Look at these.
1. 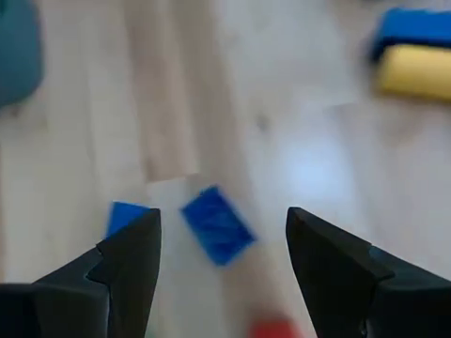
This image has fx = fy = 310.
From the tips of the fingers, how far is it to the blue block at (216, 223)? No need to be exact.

approx. 0.10m

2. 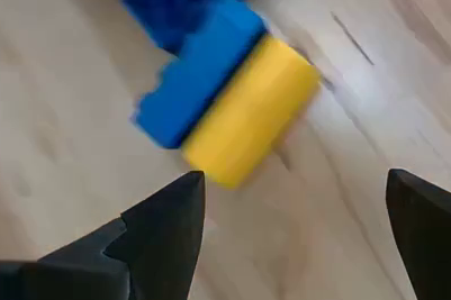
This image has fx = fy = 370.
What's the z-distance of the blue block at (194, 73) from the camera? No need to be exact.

approx. 0.14m

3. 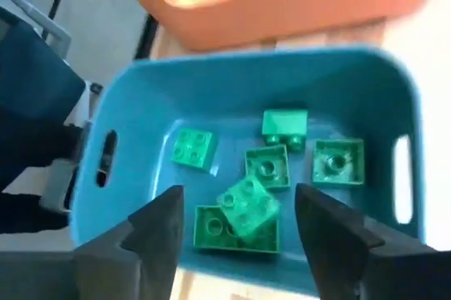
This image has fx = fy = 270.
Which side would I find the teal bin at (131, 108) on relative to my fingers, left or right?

left

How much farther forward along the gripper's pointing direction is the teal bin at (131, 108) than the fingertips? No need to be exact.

approx. 0.13m

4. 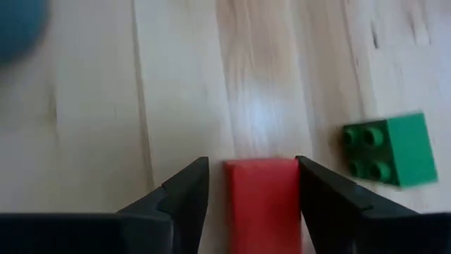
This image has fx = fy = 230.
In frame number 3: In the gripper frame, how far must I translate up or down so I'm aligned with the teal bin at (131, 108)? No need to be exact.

up by 0.01m

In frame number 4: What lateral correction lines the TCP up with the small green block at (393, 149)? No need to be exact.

right by 0.06m

